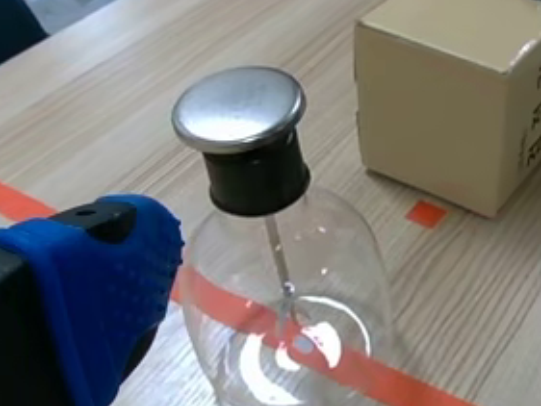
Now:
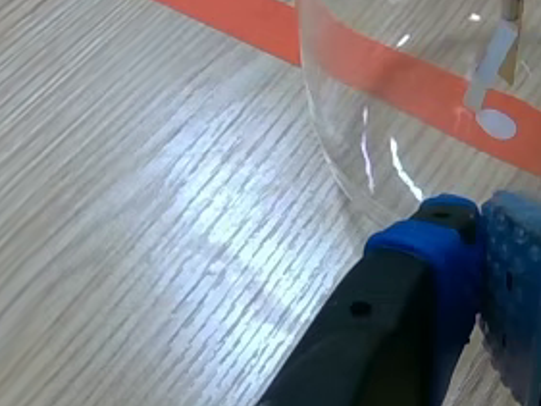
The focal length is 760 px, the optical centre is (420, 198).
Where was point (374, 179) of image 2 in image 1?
[229, 380]
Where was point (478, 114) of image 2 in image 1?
[292, 339]
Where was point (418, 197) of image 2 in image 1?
[253, 390]
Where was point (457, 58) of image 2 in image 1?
[286, 308]
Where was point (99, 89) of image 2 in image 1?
hidden
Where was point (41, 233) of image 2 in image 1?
out of view
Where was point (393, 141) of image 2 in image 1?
[244, 356]
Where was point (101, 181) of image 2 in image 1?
hidden
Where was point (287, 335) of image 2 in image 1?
out of view
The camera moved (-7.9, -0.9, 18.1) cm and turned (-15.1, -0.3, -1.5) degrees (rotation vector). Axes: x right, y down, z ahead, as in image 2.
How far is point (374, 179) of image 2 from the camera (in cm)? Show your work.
Same point in image 1: (229, 380)
Lens distortion: small
Without the rotation = (229, 380) rotated by (15.1, 0.3, 1.5) degrees = (236, 171)
Disparity in x = 236 − 374 = -138 px
Pixels from centre = 236 − 420 = -184 px
Depth = (focal length × move right − pixels from centre × move ahead) ÷ disparity = (760 × (-7.9) − (-184) × 18.1) ÷ (-138) = (-6004 − (-3330.4)) ÷ (-138) = -2673.6 ÷ (-138) = 19.4 cm
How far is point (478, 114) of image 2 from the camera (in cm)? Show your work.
Same point in image 1: (292, 339)
Lens distortion: small
Without the rotation = (292, 339) rotated by (15.1, 0.3, 1.5) degrees = (297, 134)
Disparity in x = 297 − 478 = -181 px
Pixels from centre = 297 − 420 = -123 px
Depth = (focal length × move right − pixels from centre × move ahead) ÷ disparity = (760 × (-7.9) − (-123) × 18.1) ÷ (-181) = (-6004 − (-2226.3)) ÷ (-181) = -3777.7 ÷ (-181) = 20.9 cm
